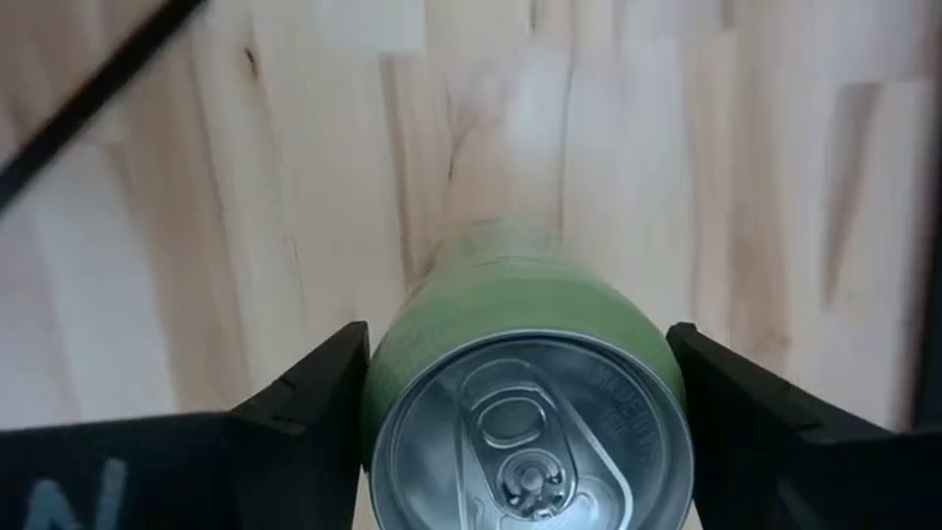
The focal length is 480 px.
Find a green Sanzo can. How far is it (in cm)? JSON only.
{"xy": [524, 426], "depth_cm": 8.4}
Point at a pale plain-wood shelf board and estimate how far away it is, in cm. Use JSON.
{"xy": [701, 131], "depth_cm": 20.1}
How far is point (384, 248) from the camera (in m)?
0.202
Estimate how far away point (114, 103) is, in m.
0.189
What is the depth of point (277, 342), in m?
0.205
